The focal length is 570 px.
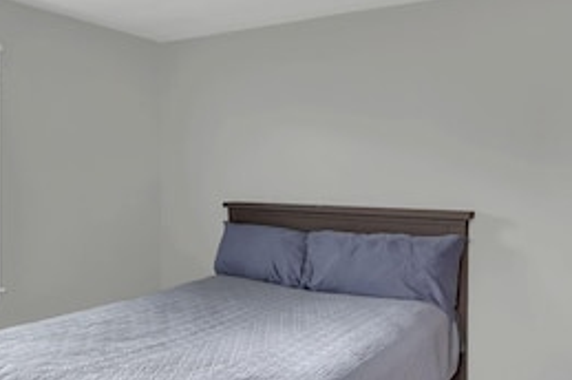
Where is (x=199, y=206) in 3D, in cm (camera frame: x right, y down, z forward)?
(-62, 11, 403)

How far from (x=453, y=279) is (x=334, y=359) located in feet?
3.79

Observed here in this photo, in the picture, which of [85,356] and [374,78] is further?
[374,78]

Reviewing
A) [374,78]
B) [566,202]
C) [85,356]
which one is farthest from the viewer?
[374,78]

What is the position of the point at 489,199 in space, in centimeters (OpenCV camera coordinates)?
(105, 5, 301)

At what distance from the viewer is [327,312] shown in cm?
266

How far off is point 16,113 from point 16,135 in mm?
124

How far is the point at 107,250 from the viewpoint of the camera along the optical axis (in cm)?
372

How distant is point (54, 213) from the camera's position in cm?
337

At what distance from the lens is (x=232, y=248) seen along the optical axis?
3541 mm

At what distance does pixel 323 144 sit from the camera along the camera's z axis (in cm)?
350

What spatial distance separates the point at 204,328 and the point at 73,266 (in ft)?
4.83

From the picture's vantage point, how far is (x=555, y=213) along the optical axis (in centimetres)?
285

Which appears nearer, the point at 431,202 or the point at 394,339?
the point at 394,339

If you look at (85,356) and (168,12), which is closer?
(85,356)

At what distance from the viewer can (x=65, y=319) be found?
7.93ft

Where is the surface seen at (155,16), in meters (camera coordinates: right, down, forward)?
(-0.81, -1.07, 3.46)

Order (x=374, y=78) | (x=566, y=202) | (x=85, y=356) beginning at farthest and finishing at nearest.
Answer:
(x=374, y=78), (x=566, y=202), (x=85, y=356)

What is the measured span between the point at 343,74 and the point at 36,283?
219cm

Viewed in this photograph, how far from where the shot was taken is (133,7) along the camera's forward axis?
3256mm

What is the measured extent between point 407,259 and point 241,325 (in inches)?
38.8

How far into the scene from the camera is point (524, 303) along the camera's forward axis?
294 centimetres

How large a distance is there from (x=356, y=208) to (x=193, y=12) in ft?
4.99
